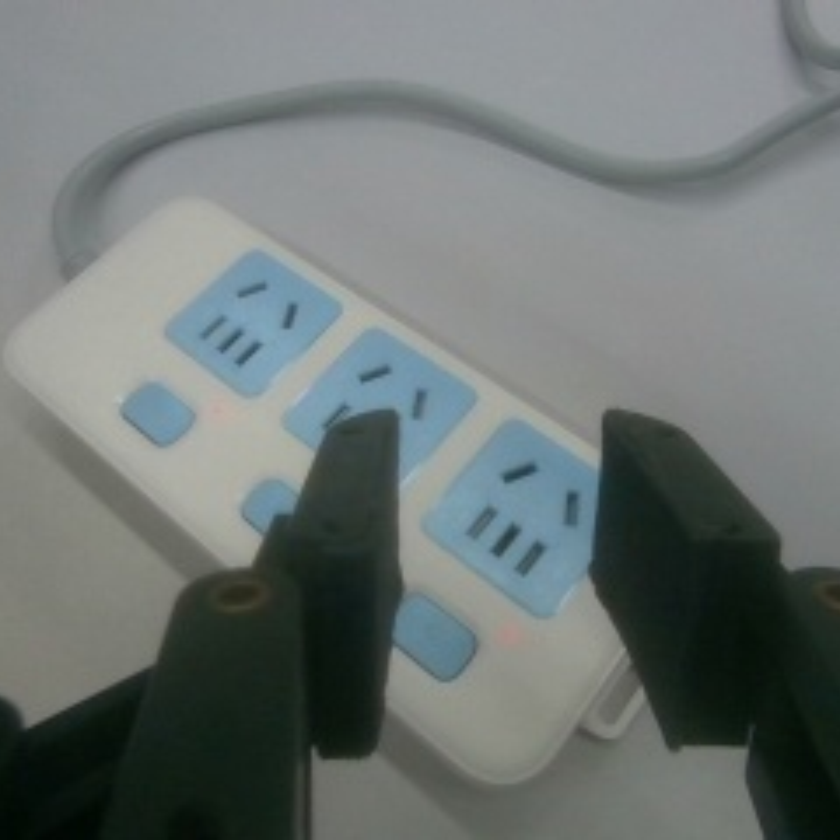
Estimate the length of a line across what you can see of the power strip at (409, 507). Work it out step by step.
Actual span ≈ 17.4 cm
Opposite edges: (114, 249), (635, 706)
Span in the image = √((635 − 114)² + (706 − 249)²) = 693 px
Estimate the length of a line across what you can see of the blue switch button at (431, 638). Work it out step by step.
Actual span ≈ 1.1 cm
Opposite edges: (416, 659), (450, 614)
Span in the image = √((450 − 416)² + (659 − 614)²) = 56 px
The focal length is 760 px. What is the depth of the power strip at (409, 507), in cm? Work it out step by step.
Distance from the camera = focal length × actual span ÷ span in the image = 760 × 17.4 ÷ 693 = 19.1 cm
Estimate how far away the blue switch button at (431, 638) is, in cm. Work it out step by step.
Distance from the camera = focal length × actual span ÷ span in the image = 760 × 1.1 ÷ 56 = 14.9 cm
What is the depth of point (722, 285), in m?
0.23
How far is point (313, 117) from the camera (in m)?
0.27
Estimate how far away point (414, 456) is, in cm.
17.0
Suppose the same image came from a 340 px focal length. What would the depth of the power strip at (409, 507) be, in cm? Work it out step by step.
Distance from the camera = focal length × actual span ÷ span in the image = 340 × 17.4 ÷ 693 = 8.5 cm
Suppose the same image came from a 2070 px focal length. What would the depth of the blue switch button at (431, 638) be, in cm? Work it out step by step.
Distance from the camera = focal length × actual span ÷ span in the image = 2070 × 1.1 ÷ 56 = 40.7 cm
